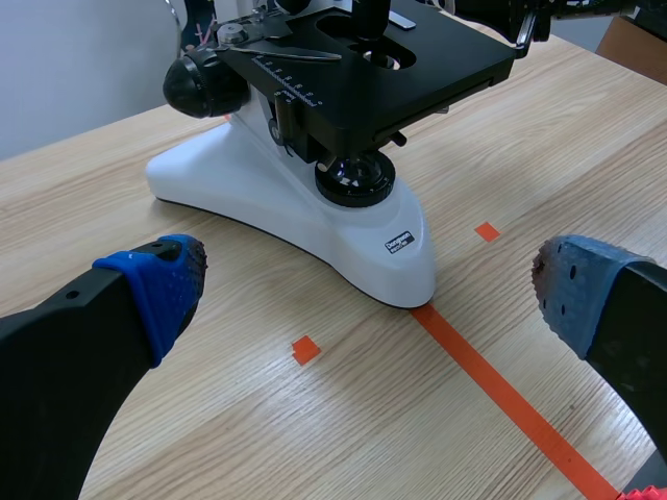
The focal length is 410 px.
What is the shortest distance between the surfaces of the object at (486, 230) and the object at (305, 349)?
Roughly 7.8 inches
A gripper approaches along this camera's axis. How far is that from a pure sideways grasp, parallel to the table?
Roughly 51°
